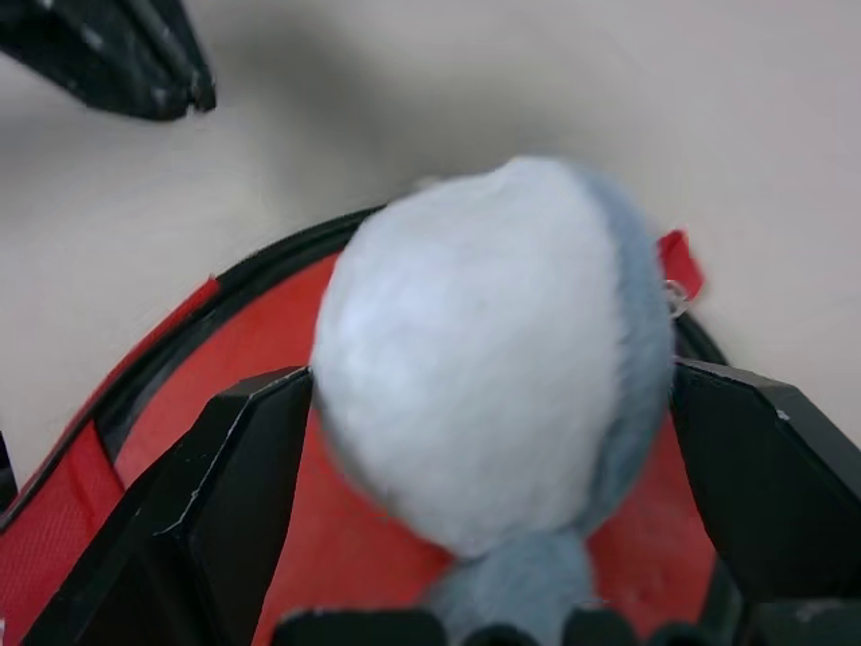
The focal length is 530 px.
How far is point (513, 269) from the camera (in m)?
0.081
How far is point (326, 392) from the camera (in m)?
0.093
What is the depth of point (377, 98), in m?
0.215
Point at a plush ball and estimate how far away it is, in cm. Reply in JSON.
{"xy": [484, 349], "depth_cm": 7.9}
